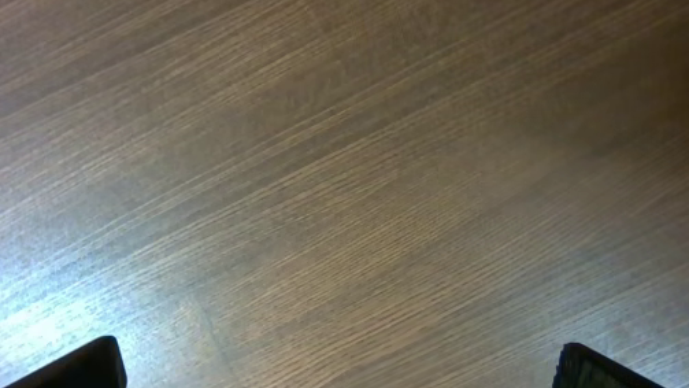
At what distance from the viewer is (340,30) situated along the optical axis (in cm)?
30.5

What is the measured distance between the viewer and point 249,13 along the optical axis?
30.7 cm

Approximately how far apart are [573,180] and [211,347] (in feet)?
0.90

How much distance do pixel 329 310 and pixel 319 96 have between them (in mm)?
148

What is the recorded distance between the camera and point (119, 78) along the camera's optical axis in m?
0.31

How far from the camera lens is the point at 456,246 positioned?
0.997 ft

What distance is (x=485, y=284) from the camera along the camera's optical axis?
0.30 metres

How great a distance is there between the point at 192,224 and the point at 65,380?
24.4 cm

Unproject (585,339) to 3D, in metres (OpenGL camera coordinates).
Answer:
(0.166, -0.100, -0.301)

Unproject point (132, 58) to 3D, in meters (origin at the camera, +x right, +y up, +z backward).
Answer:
(-0.148, 0.095, -0.310)

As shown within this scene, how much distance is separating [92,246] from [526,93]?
0.32m

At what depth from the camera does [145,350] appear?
0.31 metres

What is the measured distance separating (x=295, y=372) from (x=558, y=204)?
215 millimetres

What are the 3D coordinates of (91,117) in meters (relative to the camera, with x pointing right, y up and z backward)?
(-0.178, 0.054, -0.312)

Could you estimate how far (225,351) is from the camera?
0.31m

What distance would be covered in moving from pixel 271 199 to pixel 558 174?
0.645 feet

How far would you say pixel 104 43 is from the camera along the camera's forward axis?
311mm

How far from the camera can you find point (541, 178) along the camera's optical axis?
0.989 feet
